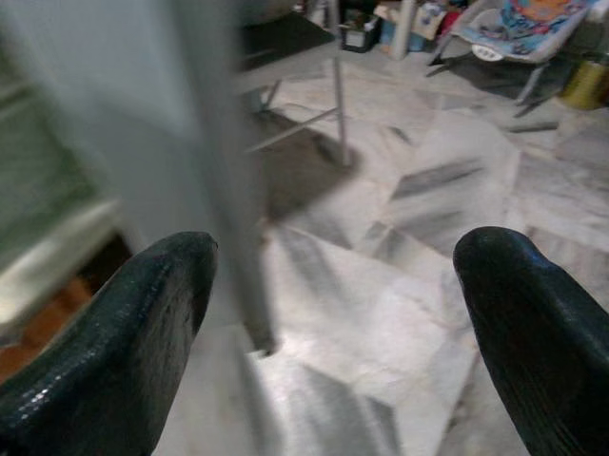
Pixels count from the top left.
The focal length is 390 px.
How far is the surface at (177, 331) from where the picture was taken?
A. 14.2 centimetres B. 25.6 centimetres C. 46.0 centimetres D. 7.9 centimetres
D
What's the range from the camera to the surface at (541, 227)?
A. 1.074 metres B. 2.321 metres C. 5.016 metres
A
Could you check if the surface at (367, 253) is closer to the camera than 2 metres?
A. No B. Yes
B
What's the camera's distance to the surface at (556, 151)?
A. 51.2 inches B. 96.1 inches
A
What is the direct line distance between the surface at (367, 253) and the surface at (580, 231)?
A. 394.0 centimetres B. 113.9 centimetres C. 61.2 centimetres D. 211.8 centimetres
C
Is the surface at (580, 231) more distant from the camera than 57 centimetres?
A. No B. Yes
B
